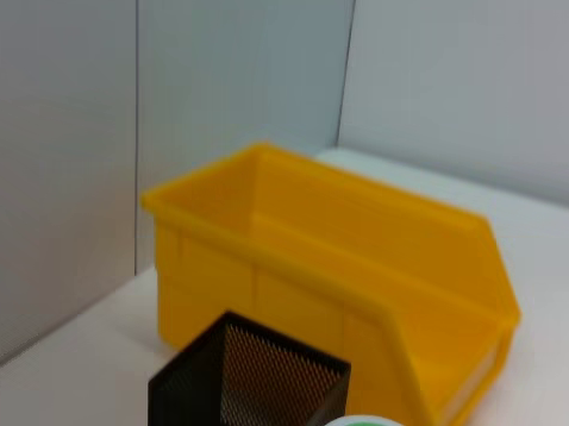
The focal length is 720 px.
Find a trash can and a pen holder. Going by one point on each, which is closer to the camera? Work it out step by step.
Trash can: pixel (335, 251), depth ≈ 55.5 cm
Pen holder: pixel (245, 386), depth ≈ 39.8 cm
Depths: 39.8 < 55.5
Closer to the camera: pen holder
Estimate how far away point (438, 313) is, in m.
0.508
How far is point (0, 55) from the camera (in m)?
0.442
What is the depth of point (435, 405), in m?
0.401
